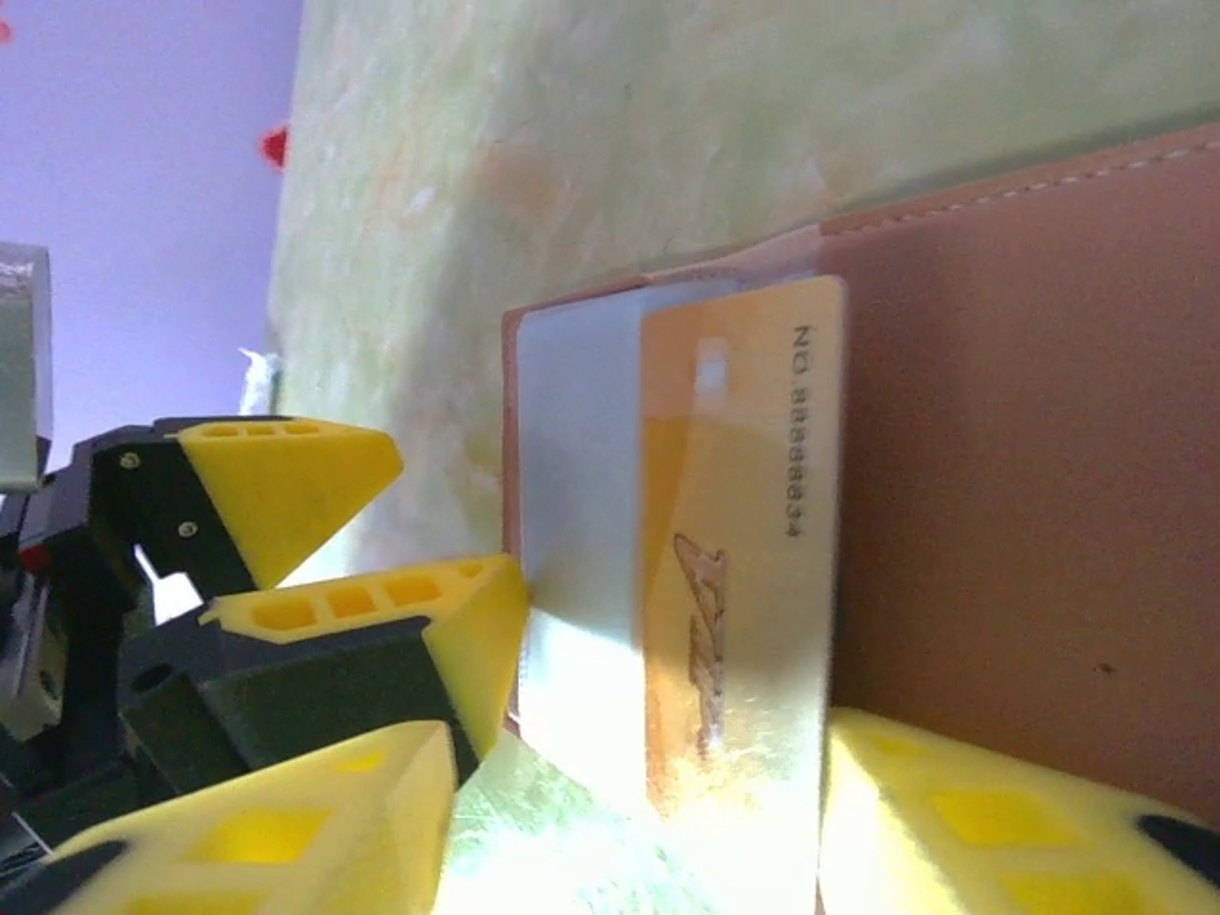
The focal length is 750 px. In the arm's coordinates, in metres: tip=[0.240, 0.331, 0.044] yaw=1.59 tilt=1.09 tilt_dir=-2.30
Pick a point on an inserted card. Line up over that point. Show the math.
Inserted card: pixel (744, 536)
Going straight down, the gripper lands at: (723, 735)
Gap right in the picture ≈ 0.011 m
Gap up in the picture ≈ 0.027 m
Picture right, in the arm's axes = (cos(yaw), sin(yaw)) = (cos(1.59), sin(1.59)) = (-0.019, 1.000)
Picture up, in the arm's axes = (-sin(yaw), cos(yaw)) = (-1.000, -0.019)
Move = gap right · picture right + gap up · picture up = 0.011 · (-0.019, 1.000) + 0.027 · (-1.000, -0.019) = (-0.027, 0.010) m
Target = tip + move = (0.240, 0.331) + (-0.027, 0.010) = (0.213, 0.341) m
Length of the move = √((-0.027)² + 0.010²) = 0.029 m
Lined up before moving (within 0.02 m)? 0.029 ≥ 0.02, so no
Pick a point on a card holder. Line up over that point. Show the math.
Card holder: pixel (1030, 439)
Going straight down, the gripper lands at: (723, 735)
Gap right in the picture ≈ 0.040 m
Gap up in the picture ≈ 0.035 m
Picture right, in the arm's axes = (cos(yaw), sin(yaw)) = (cos(1.59), sin(1.59)) = (-0.019, 1.000)
Picture up, in the arm's axes = (-sin(yaw), cos(yaw)) = (-1.000, -0.019)
Move = gap right · picture right + gap up · picture up = 0.040 · (-0.019, 1.000) + 0.035 · (-1.000, -0.019) = (-0.036, 0.039) m
Target = tip + move = (0.240, 0.331) + (-0.036, 0.039) = (0.204, 0.370) m
Length of the move = √((-0.036)² + 0.039²) = 0.053 m
Lined up before moving (within 0.02 m)? 0.053 ≥ 0.02, so no
